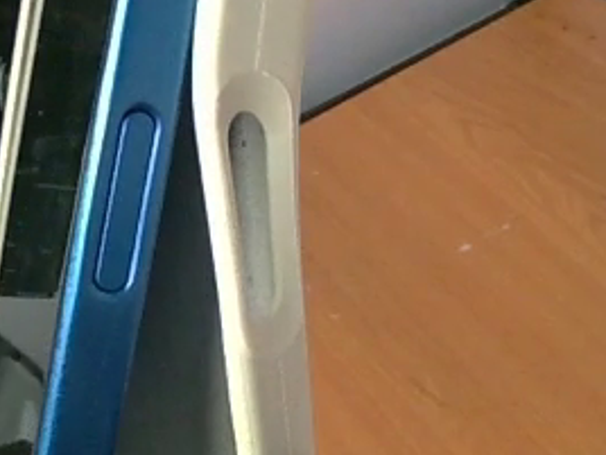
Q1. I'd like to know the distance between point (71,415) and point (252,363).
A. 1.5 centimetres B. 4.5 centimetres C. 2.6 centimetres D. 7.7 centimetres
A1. C

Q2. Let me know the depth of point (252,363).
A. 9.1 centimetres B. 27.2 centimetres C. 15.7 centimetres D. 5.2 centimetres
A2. A

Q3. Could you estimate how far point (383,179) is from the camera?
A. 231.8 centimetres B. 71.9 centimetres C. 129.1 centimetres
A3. B

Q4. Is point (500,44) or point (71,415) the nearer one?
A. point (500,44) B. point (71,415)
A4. B

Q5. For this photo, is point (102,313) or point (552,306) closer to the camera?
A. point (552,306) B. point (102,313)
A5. B

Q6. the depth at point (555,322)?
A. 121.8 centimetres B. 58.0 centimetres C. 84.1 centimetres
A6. B

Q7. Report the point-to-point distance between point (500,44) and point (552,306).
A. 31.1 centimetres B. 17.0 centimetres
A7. A

